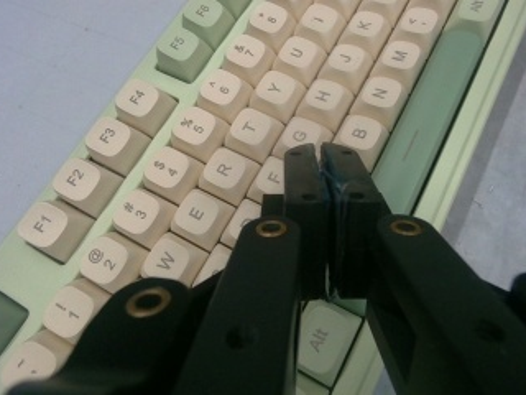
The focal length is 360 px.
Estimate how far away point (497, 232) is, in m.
0.138
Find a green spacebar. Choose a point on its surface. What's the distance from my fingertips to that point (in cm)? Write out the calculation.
Where the fingertips would meet: pixel (315, 182), depth ≈ 10.8 cm
Green spacebar: pixel (421, 129), depth ≈ 12.7 cm
Forward = object depth − fingertip depth = 12.7 − 10.8 = 1.9 cm
Right of the fingertips ≈ 3.9 cm
Down from the fingertips ≈ -2.0 cm
Distance = √(forward² + right² + down²) = √(1.9² + 3.9² + (-2.0)²) = 4.8 cm
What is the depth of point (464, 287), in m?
0.061
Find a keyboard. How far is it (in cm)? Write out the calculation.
Position in the image: (263, 78)
Opposite edges: (15, 227), (522, 33)
Span in the image = √((522 − 15)² + (227 − 33)²) = 543 px
Physical span ≈ 20.8 cm
Depth = focal length × physical span / span in the image = 360 × 20.8 / 543 = 13.8 cm
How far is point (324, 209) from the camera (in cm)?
8.3
